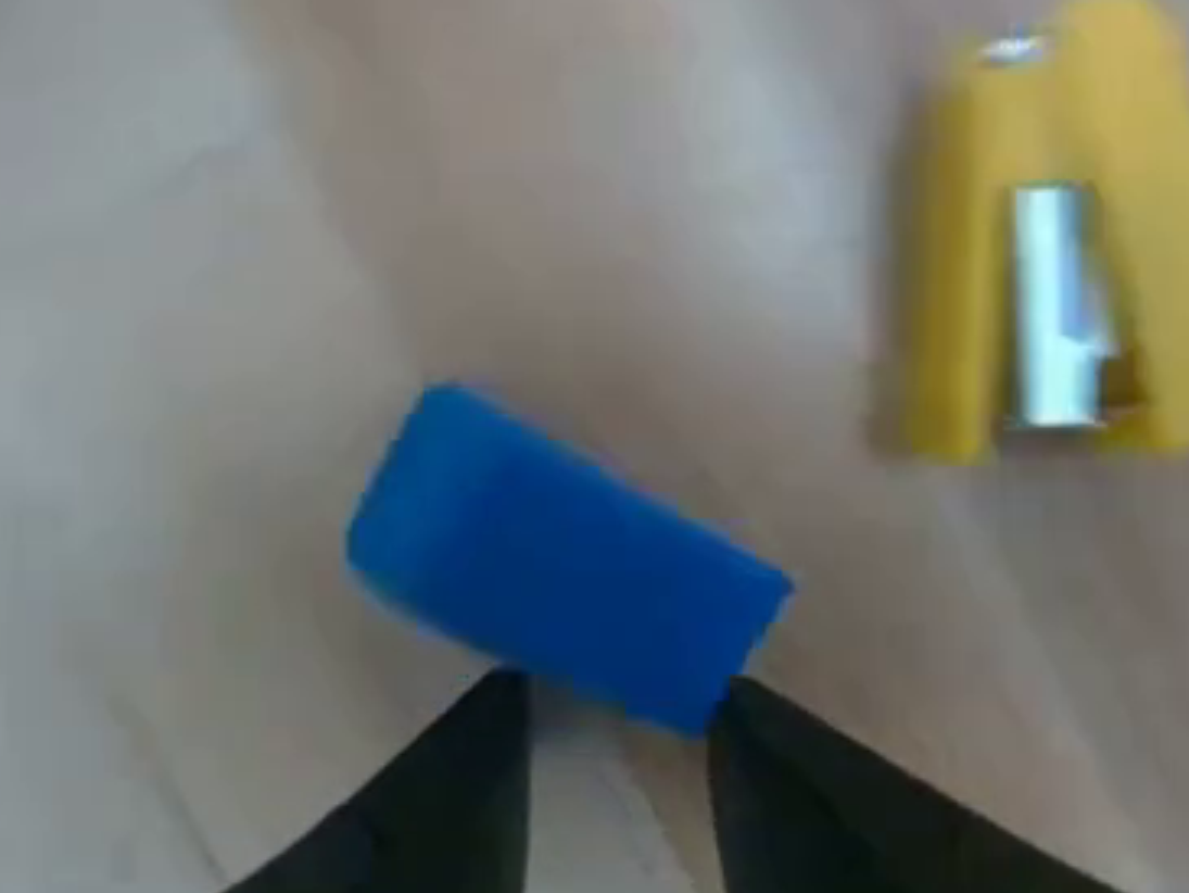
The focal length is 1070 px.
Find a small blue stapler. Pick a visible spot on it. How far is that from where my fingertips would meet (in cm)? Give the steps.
Where the fingertips would meet: pixel (625, 714), depth ≈ 10.9 cm
Small blue stapler: pixel (571, 581), depth ≈ 9.1 cm
Ahead = object depth − fingertip depth = 9.1 − 10.9 = -1.8 cm
Right of the fingertips ≈ -0.6 cm
Down from the fingertips ≈ -1.4 cm
Total distance = √(ahead² + right² + down²) = √((-1.8)² + (-0.6)² + (-1.4)²) = 2.4 cm
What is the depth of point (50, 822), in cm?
11.4
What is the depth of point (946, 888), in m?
0.064
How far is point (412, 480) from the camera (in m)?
0.092
